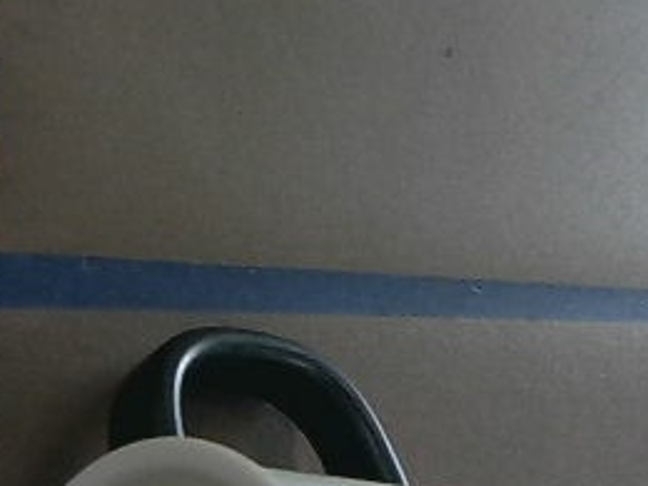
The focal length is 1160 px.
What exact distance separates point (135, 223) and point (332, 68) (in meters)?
0.069

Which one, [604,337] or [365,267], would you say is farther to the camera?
[604,337]

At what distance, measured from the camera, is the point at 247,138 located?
0.258 metres

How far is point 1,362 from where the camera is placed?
0.706 feet

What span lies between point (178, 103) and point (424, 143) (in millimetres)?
78

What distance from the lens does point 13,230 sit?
219 mm

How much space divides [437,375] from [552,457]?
2.03 inches

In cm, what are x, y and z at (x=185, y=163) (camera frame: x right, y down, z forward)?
(-2.9, -1.7, 24.6)

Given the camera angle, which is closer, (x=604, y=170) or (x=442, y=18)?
(x=442, y=18)

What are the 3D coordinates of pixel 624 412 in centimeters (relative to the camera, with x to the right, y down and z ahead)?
(9.0, 5.0, 34.9)

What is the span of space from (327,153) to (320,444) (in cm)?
6.8

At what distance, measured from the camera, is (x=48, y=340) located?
0.222m

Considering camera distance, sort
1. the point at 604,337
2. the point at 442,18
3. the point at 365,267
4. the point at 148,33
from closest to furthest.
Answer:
the point at 148,33 < the point at 365,267 < the point at 442,18 < the point at 604,337

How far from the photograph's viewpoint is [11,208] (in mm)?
218

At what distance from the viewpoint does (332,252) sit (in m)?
0.273

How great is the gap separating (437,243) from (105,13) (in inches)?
4.25

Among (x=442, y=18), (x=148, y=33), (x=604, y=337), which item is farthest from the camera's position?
(x=604, y=337)

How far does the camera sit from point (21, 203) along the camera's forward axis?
0.220 metres

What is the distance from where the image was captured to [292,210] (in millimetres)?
266

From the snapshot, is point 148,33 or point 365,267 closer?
point 148,33

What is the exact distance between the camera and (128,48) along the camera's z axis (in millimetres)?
238

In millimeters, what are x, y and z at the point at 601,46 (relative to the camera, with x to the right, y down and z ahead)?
(88, -62, 360)
